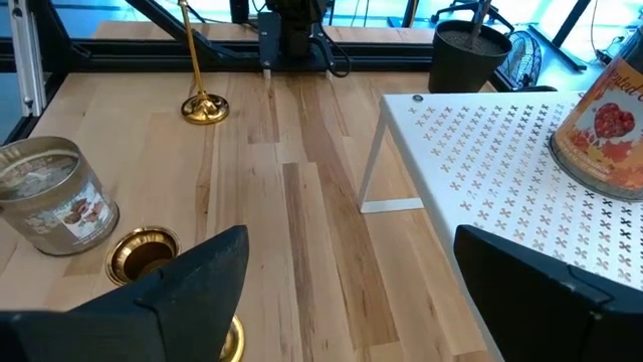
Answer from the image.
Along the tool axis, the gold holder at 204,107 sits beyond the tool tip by 374 millimetres.
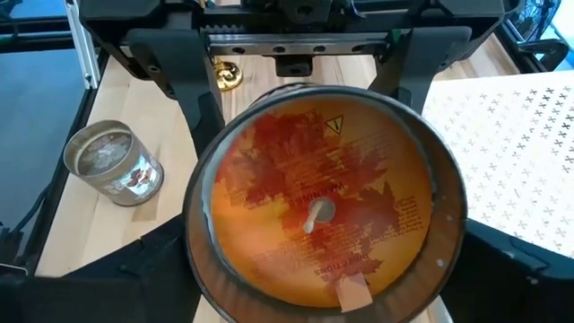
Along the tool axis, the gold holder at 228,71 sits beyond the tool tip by 420 millimetres.
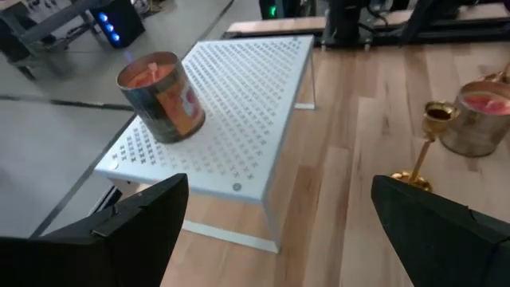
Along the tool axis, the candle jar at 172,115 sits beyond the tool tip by 198 millimetres.
